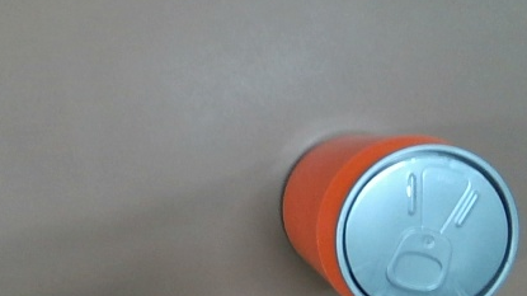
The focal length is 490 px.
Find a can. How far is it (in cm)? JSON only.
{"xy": [404, 221], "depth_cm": 43.4}
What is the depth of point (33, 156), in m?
0.621
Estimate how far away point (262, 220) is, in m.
0.636
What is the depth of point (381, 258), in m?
0.439
